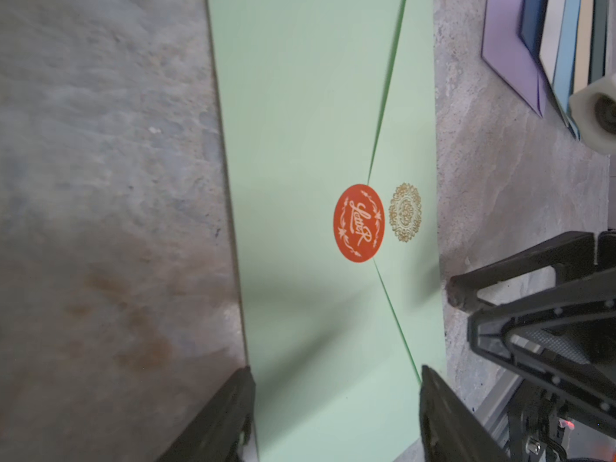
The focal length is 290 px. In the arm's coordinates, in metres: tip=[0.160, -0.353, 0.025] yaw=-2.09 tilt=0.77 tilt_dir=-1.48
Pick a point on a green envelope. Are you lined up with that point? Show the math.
Green envelope: at (323, 31)
Going straight down, the gripper lands at: (309, 354)
Error right in the picture ≈ 0.005 m
Error up in the picture ≈ 0.109 m
Picture right, in the arm's axes = (cos(yaw), sin(yaw)) = (cos(-2.09), sin(-2.09)) = (-0.496, -0.868)
Picture up, in the arm's axes = (-sin(yaw), cos(yaw)) = (0.868, -0.496)
Move = error right × picture right + error up × picture up = 0.005 × (-0.496, -0.868) + 0.109 × (0.868, -0.496) = (0.092, -0.058) m
Goal = tip + move = (0.160, -0.353) + (0.092, -0.058) = (0.252, -0.411) m
Length of the move = √(0.092² + (-0.058)²) = 0.109 m
Lined up (within 0.02 m)? 0.109 ≥ 0.02, so no
